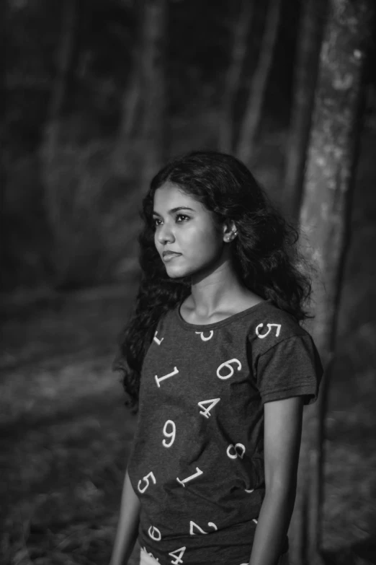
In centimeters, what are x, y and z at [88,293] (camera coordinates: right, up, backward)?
(-173, -19, -995)

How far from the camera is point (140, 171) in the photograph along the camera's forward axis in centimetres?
1114

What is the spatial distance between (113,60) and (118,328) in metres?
9.34

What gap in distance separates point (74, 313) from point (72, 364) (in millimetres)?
2221

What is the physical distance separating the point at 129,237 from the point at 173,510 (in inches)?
345

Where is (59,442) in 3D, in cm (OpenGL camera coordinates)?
(-105, -131, -470)

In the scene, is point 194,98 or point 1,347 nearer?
point 1,347

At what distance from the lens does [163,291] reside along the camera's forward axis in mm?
2123

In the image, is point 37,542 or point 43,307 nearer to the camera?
point 37,542

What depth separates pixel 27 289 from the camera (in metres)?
10.3

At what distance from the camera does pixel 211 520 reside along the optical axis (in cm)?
165

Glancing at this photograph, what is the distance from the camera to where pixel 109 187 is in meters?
11.0

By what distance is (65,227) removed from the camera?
11.0 metres

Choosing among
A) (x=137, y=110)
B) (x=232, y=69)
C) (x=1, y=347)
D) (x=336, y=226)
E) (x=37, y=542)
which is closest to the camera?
(x=336, y=226)

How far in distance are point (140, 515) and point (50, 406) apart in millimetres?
3779

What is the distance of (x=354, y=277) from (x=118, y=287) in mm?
4769

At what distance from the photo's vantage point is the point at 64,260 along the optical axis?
35.2ft

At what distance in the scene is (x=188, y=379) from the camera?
5.63 feet

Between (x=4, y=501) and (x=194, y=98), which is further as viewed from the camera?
(x=194, y=98)

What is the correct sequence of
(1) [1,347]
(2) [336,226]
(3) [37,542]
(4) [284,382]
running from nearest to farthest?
(4) [284,382] → (2) [336,226] → (3) [37,542] → (1) [1,347]

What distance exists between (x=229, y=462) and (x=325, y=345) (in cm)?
128

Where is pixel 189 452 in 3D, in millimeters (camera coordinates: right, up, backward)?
(3, -497, -1681)

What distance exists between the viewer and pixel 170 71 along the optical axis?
1357 cm
